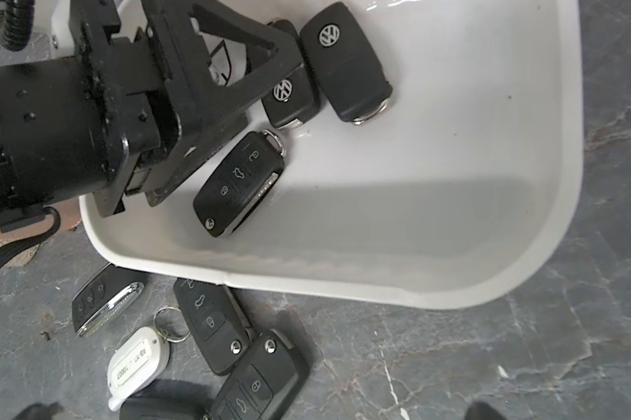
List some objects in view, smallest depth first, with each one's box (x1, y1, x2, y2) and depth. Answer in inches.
black car key: [301, 2, 393, 125], 9.0 in
black car key: [173, 279, 254, 376], 9.6 in
white key fob: [107, 326, 170, 412], 10.8 in
black car key: [72, 264, 148, 336], 11.4 in

